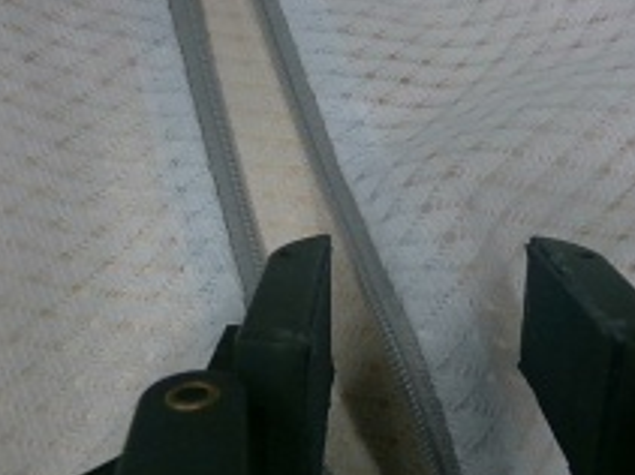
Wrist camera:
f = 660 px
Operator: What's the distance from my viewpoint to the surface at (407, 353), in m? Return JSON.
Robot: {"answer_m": 0.106}
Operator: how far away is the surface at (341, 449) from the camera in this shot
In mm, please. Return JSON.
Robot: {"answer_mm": 110}
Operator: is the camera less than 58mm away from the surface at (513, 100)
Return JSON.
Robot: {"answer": false}
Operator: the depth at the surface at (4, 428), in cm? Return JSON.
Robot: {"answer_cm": 11.6}
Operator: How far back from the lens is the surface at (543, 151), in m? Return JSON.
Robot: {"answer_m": 0.111}
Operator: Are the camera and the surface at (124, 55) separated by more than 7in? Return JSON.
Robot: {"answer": false}
